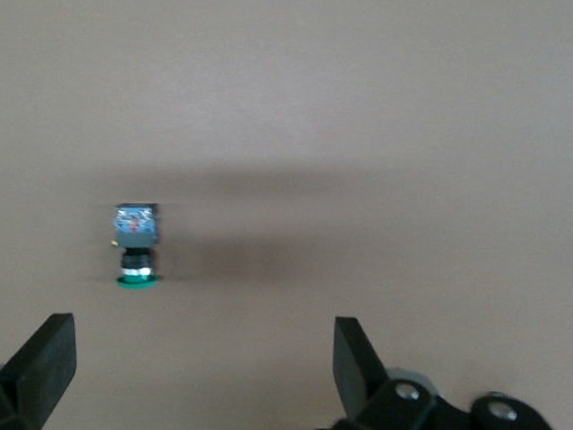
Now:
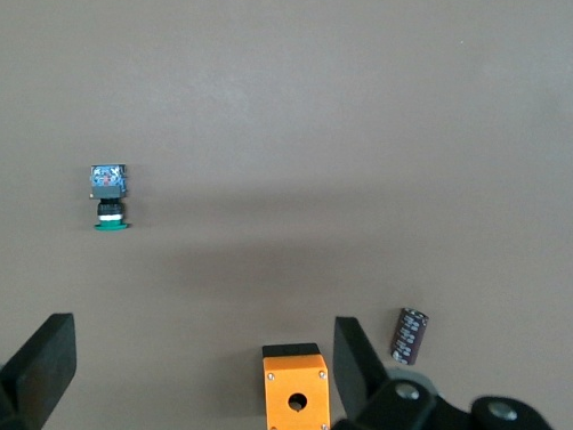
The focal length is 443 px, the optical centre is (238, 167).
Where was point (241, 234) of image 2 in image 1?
[296, 294]
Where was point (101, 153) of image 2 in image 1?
[127, 188]
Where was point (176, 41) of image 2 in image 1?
[227, 52]
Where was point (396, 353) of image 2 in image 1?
out of view
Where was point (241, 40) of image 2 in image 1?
[309, 54]
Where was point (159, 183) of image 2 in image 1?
[198, 227]
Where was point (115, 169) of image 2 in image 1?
[145, 211]
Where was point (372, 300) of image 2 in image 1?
[453, 380]
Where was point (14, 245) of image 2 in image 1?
[16, 296]
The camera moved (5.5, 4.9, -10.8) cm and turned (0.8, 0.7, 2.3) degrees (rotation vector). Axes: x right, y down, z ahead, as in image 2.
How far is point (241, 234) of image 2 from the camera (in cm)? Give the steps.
Match in image 1: (296, 294)
Lens distortion: small
Corrected for the turn = (296, 294) rotated by (-0.8, -0.7, -2.3) degrees = (296, 298)
Parallax in y = 298 − 234 = 64 px
Pixels from centre = 298 − 167 = 131 px
Depth = (focal length × move down − pixels from centre × move ahead) / parallax = (443 × 4.9 − 131 × (-10.8)) / 64 = (2170.7 − (-1414.8)) / 64 = 3585.5 / 64 = 56.0 cm
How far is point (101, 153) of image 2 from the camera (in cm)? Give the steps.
Match in image 1: (127, 188)
Lens distortion: small
Corrected for the turn = (127, 188) rotated by (-0.8, -0.7, -2.3) degrees = (122, 199)
Parallax in y = 199 − 153 = 46 px
Pixels from centre = 199 − 167 = 32 px
Depth = (focal length × move down − pixels from centre × move ahead) / parallax = (443 × 4.9 − 32 × (-10.8)) / 46 = (2170.7 − (-345.6)) / 46 = 2516.3 / 46 = 54.7 cm
